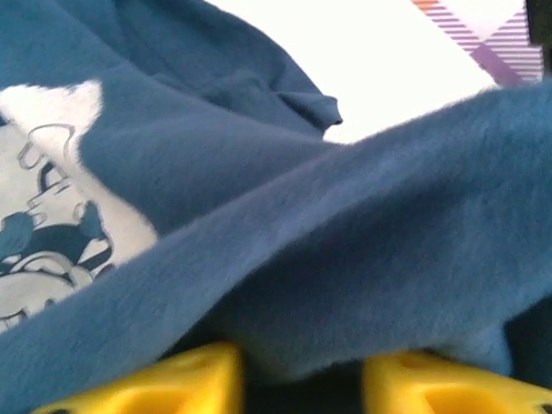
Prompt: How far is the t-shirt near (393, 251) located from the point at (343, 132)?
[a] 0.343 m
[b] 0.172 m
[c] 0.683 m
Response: a

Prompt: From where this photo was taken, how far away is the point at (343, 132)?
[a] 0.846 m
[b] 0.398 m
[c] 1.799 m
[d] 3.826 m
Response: b

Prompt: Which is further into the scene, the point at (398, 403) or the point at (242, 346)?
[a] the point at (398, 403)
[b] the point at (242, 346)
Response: b

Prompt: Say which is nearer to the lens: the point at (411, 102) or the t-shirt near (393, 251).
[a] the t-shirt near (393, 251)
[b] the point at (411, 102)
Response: a

